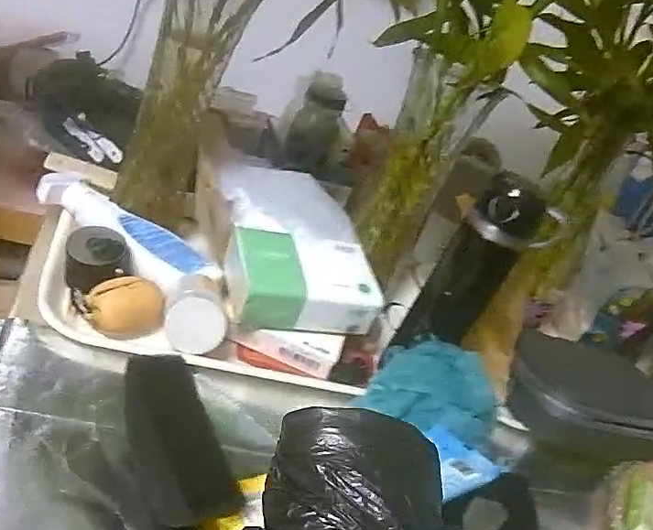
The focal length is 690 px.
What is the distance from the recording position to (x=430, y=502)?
13.1cm

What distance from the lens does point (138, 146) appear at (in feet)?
2.146

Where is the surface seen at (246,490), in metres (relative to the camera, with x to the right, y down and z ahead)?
(-0.056, 0.153, 0.446)

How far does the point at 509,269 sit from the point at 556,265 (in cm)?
23.2

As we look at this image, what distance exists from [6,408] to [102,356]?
0.336 ft

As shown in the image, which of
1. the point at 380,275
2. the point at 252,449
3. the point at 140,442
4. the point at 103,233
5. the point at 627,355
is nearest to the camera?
the point at 140,442

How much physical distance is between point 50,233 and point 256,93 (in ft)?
1.895

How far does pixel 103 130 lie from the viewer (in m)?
0.854

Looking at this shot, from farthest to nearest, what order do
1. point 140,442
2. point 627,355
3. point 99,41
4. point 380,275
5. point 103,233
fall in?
point 99,41
point 627,355
point 380,275
point 103,233
point 140,442

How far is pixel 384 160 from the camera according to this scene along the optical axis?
0.711 metres

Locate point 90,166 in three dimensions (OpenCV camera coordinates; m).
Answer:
(-0.270, -0.120, 0.746)

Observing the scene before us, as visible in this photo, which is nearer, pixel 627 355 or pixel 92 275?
pixel 92 275

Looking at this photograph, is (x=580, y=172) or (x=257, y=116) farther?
(x=257, y=116)

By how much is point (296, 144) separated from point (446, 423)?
24.35 inches

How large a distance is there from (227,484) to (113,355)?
19.1cm

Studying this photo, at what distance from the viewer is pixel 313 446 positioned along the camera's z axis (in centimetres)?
13.4

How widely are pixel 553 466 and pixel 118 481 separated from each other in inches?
17.67

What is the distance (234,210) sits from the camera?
671 mm

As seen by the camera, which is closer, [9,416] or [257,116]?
[9,416]

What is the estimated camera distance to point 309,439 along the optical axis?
0.443ft

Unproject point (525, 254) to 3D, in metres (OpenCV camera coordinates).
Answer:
(0.184, -0.014, 0.616)

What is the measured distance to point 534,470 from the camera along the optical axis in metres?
0.642

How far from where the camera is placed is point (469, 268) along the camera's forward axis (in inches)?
23.57
